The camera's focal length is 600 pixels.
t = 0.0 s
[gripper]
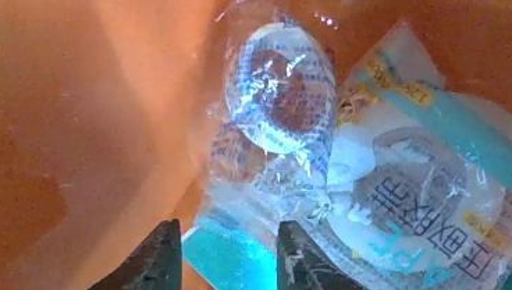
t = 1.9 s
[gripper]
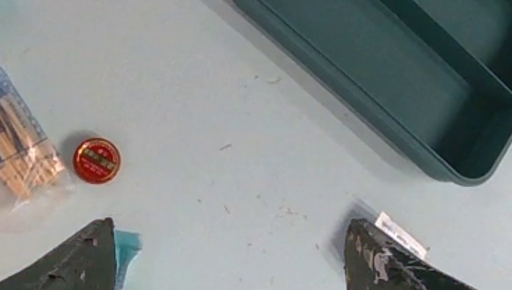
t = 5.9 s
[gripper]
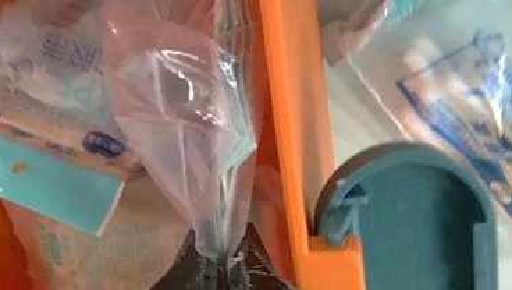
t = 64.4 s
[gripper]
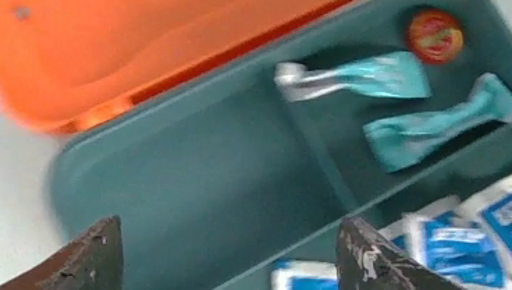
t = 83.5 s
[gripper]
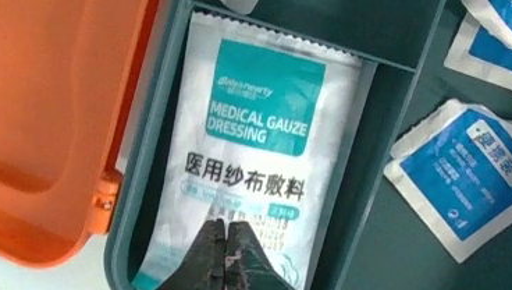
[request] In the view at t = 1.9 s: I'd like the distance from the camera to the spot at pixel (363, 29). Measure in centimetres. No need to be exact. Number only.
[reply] 40
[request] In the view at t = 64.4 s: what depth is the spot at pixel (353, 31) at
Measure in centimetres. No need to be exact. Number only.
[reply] 28
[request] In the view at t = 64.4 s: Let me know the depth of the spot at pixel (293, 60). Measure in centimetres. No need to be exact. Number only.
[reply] 27
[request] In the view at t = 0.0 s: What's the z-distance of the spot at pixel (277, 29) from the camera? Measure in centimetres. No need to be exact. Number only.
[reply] 17
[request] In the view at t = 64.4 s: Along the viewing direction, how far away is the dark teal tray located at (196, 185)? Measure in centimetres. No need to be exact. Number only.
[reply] 26
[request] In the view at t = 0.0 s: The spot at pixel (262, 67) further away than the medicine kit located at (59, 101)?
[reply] Yes
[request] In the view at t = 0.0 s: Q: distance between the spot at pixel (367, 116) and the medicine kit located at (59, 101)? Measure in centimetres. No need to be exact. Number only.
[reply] 9
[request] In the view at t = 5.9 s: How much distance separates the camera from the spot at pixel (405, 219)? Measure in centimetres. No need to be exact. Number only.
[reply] 12
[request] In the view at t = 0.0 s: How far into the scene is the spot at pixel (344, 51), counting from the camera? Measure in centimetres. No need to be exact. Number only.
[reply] 19
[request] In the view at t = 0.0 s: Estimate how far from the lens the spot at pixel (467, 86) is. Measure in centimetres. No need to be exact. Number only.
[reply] 18
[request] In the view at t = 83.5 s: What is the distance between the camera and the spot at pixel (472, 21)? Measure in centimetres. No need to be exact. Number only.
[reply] 20
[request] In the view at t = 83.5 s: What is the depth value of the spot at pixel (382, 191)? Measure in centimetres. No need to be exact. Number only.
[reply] 22
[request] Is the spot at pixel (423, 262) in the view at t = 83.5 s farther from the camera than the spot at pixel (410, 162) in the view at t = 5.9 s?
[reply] Yes
